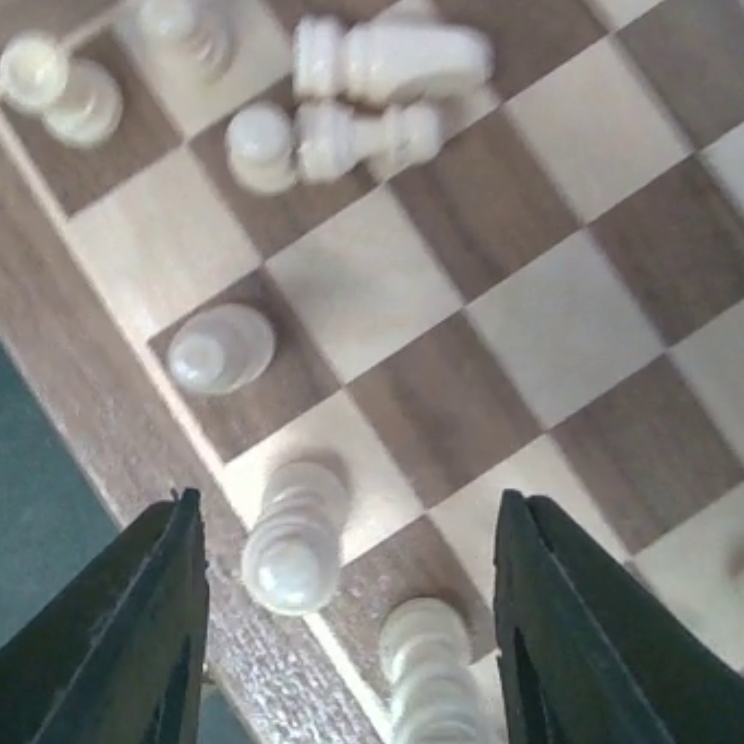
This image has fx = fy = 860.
What would you say the width of the pale cream turned chessman near column 53, row 86 is? 1.3 cm
Pick the nearer of the pale cream turned chessman near column 53, row 86 and the square tan-and-brown chessboard near column 701, row 286. the pale cream turned chessman
Please estimate how far the square tan-and-brown chessboard near column 701, row 286 lies from the pale cream turned chessman near column 53, row 86. 13.3 cm
